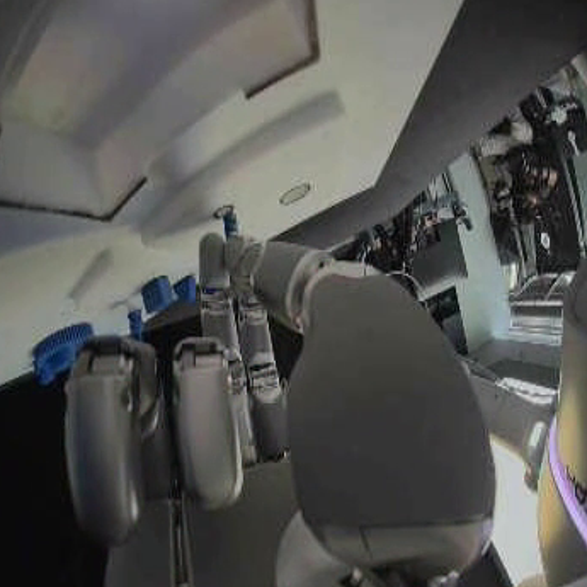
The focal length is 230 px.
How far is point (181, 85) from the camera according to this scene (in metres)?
0.04

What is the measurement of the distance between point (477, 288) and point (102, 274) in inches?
137.57

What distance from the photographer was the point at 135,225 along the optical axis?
9.4 centimetres

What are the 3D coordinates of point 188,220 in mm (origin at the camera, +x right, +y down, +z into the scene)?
(-55, -32, 112)

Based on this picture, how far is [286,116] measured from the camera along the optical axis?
8.3 centimetres

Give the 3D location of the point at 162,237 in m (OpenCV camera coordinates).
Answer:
(-0.070, -0.025, 0.111)

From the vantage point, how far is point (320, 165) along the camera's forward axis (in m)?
0.13

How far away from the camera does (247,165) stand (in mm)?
94

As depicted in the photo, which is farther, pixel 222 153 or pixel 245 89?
pixel 222 153

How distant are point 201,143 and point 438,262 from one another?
1.67 metres

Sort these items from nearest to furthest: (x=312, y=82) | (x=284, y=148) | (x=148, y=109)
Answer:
(x=148, y=109) < (x=312, y=82) < (x=284, y=148)

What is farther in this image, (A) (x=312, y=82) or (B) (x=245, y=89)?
(A) (x=312, y=82)

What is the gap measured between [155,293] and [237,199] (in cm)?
8.8

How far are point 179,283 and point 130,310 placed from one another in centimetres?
5.8

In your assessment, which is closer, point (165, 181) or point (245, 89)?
point (245, 89)

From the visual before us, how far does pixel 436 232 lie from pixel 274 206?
163.3cm

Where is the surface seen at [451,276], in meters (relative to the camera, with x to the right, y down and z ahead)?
(1.087, -0.119, 1.366)

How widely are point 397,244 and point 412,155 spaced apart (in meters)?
0.56

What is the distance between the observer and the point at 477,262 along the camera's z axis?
97.14 inches

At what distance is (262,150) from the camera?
3.57 inches

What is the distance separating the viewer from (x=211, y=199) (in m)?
0.11

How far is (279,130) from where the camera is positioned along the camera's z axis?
0.285ft

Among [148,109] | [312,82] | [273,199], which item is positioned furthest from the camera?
[273,199]
